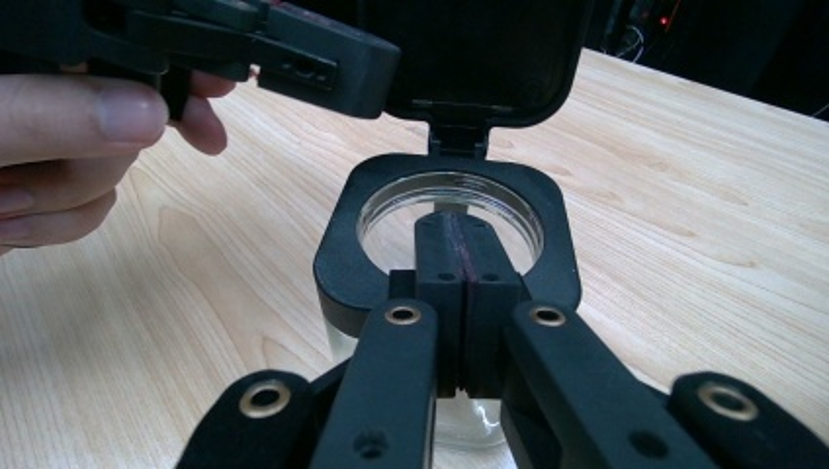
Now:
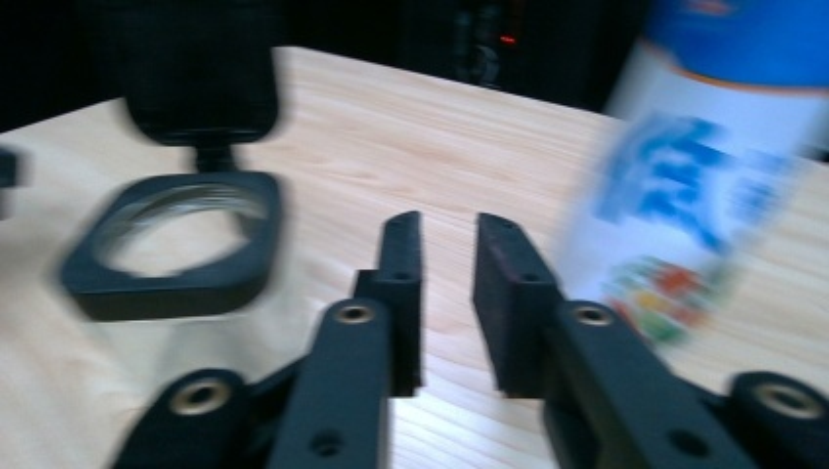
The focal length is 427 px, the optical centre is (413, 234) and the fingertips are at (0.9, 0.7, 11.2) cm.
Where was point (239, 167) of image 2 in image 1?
[487, 154]
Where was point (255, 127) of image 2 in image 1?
[521, 110]
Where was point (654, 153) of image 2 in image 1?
out of view
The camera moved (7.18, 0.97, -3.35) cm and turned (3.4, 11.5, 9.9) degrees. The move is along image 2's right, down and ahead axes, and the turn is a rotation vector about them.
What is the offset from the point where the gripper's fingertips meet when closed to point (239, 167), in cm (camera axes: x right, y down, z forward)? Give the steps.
In image 1: (487, 154)
Lens distortion: small
With the camera's turn undone = (487, 154) rotated by (-3.4, -11.5, -9.9) degrees = (388, 177)
Disparity in x = 388 - 239 = 149 px
Pixels from centre = 388 - 413 = -25 px
Depth = (focal length * move right - pixels from centre * move ahead) / disparity = (427 * 7.18 - (-25) * (-3.35)) / 149 = (3065.86 - 83.75) / 149 = 2982.11 / 149 = 20.0 cm
Right of the camera = (x - centre x) * depth / focal length = (239 - 413) * 20.0 / 427 = -8.1 cm
Down from the camera = (y - centre y) * depth / focal length = (167 - 234) * 20.0 / 427 = -3.1 cm
From the fingertips = (right, down, depth) - fingertips = (-8.1, -3.1, 20.0) - (0.9, 0.7, 11.2) = (-9.0, -3.8, 8.8) cm
Is that point where the fingertips would close? no
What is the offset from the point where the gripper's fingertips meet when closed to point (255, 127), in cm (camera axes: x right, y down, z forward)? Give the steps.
In image 1: (521, 110)
Lens distortion: small
With the camera's turn undone = (521, 110) rotated by (-3.4, -11.5, -9.9) degrees = (413, 131)
Disparity in x = 413 - 255 = 158 px
Pixels from centre = 413 - 413 = 0 px
Depth = (focal length * move right - pixels from centre * move ahead) / disparity = (427 * 7.18 - 0 * (-3.35)) / 158 = (3065.86 - 0) / 158 = 3065.86 / 158 = 19.4 cm
Right of the camera = (x - centre x) * depth / focal length = (255 - 413) * 19.4 / 427 = -7.2 cm
Down from the camera = (y - centre y) * depth / focal length = (127 - 234) * 19.4 / 427 = -4.9 cm
From the fingertips = (right, down, depth) - fingertips = (-7.2, -4.9, 19.4) - (0.9, 0.7, 11.2) = (-8.1, -5.6, 8.2) cm
Is that point where the fingertips would close? no
